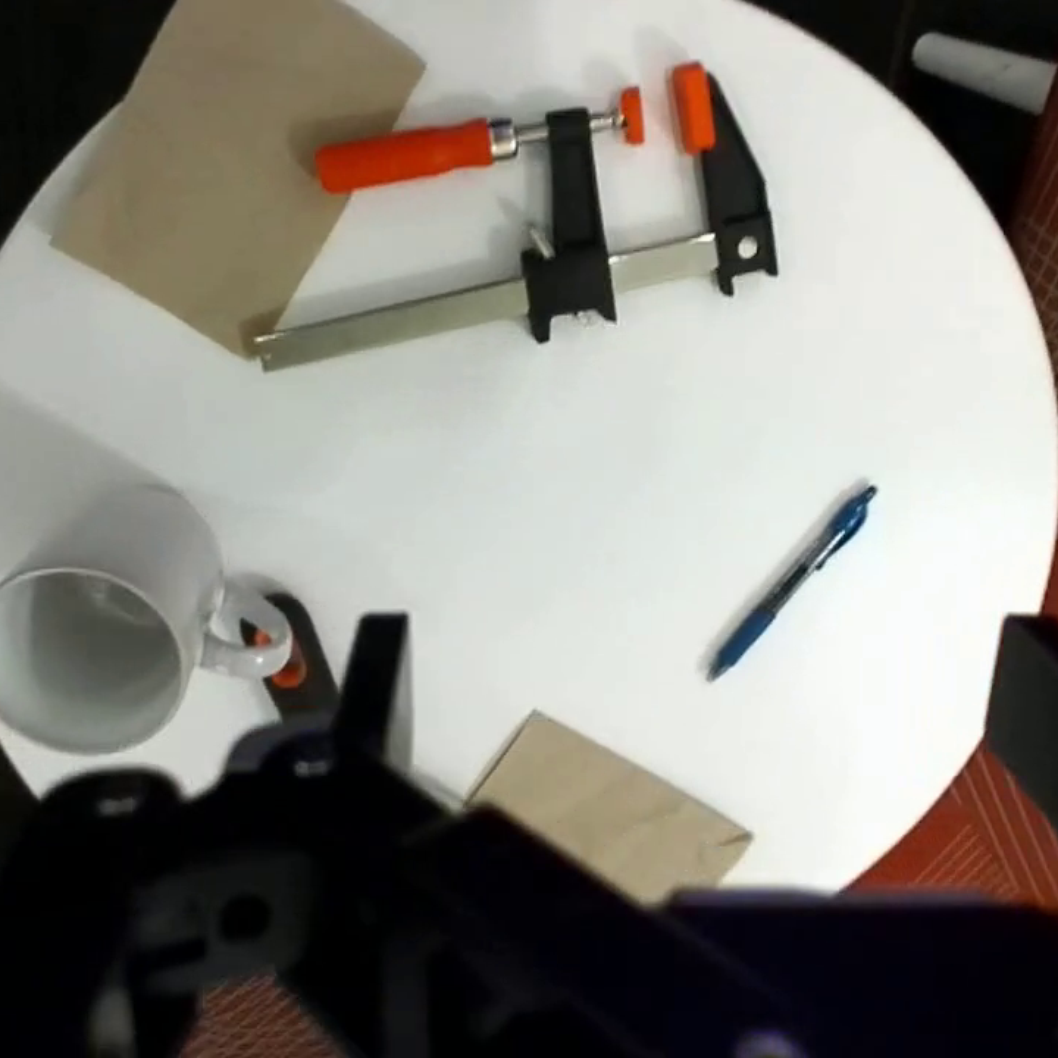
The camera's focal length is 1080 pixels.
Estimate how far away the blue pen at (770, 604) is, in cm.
60.3
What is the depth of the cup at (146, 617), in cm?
53.6
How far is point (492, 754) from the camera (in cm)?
63.6
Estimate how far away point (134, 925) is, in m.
0.092
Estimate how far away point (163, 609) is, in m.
0.464
